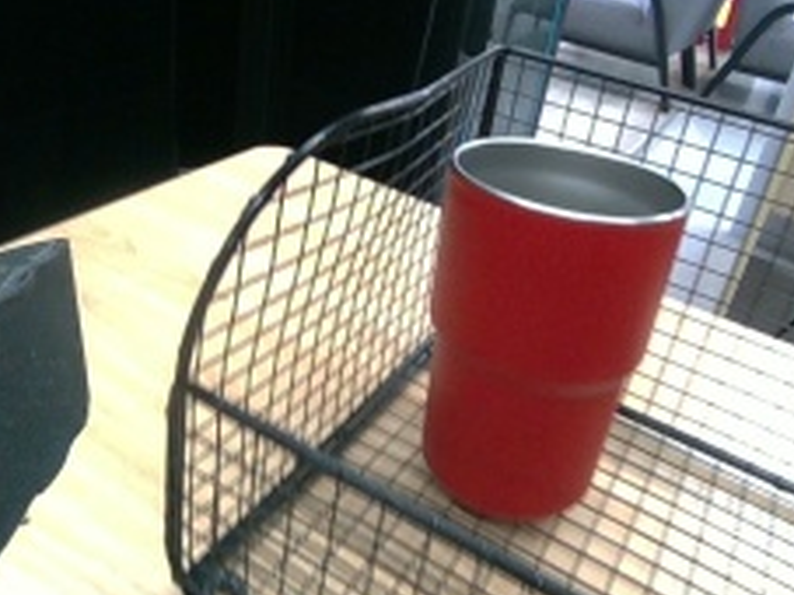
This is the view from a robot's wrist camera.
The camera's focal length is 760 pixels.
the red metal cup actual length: 0.15 metres.
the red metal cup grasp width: 0.07 metres.
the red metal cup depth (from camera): 0.25 metres.
